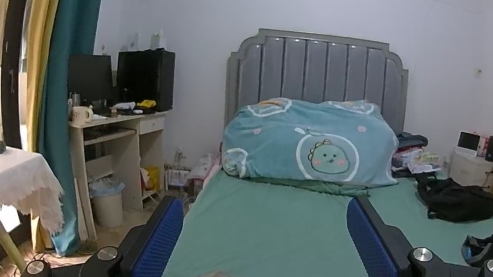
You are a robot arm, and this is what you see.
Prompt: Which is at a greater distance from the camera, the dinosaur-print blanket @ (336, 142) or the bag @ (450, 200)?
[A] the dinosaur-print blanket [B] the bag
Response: A

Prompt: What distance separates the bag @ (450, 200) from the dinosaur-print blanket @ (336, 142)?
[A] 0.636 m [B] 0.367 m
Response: A

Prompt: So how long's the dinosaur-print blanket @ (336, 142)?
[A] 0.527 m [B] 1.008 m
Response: B

